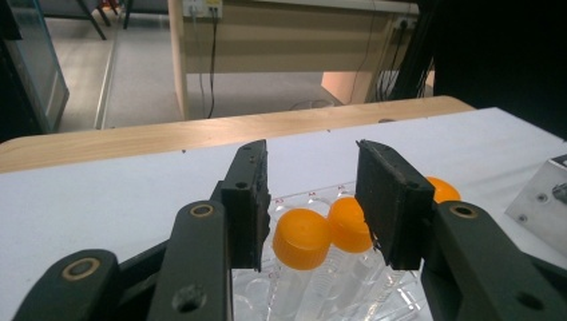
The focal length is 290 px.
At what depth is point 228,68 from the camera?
148.6cm

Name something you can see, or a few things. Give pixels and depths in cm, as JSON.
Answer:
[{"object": "orange cap", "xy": [304, 230], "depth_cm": 10.5}]

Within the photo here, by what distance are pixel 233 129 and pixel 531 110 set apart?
1132mm

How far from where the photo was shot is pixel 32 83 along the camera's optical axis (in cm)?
112.8

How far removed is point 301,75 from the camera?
8.346 ft

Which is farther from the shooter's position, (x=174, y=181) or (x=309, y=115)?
(x=309, y=115)

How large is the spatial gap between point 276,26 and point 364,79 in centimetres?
69.4

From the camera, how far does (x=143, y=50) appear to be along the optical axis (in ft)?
8.760

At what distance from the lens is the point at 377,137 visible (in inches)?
16.45

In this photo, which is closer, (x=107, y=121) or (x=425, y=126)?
(x=425, y=126)

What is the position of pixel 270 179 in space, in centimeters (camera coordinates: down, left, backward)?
(2.1, 1.3, -31.3)

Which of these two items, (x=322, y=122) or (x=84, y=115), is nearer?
(x=322, y=122)

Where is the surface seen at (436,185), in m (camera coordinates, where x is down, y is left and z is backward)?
(0.011, -0.070, -0.131)

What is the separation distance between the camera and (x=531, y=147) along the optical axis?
449mm

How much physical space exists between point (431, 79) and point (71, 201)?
1.636m

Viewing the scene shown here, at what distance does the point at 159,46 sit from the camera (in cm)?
279.6

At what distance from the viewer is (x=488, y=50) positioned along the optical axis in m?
1.133

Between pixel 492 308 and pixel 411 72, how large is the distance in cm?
158.3
